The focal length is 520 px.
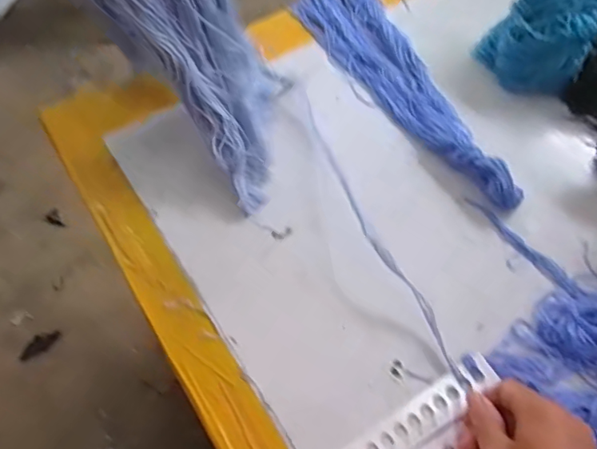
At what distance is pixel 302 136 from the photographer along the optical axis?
58.6 cm

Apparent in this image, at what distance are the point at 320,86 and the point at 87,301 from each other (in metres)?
0.895

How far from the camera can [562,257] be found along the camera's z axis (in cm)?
49.4

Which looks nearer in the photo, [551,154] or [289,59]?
[551,154]

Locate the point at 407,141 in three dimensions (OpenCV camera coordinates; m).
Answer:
(0.121, -0.092, 0.570)

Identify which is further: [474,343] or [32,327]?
[32,327]

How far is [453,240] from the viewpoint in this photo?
0.502 meters

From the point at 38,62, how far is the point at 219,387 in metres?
1.444

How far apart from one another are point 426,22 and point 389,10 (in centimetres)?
5.4

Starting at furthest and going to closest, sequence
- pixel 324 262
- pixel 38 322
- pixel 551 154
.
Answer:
pixel 38 322, pixel 551 154, pixel 324 262

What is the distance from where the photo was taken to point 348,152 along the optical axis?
0.569 meters

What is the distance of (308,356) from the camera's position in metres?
0.447

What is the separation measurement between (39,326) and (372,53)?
1019 mm

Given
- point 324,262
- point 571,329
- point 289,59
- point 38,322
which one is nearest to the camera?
point 571,329

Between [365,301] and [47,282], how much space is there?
1.069 metres

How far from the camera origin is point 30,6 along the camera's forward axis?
1919mm

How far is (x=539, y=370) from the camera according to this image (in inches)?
16.50

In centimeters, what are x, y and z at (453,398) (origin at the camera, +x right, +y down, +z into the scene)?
(12.7, 14.3, 41.4)

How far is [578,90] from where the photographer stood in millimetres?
578

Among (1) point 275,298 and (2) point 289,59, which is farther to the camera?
(2) point 289,59

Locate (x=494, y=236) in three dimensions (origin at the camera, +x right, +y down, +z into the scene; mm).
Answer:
(193, 12, 501)

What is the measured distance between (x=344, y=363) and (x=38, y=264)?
1113mm

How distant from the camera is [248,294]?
0.485 metres
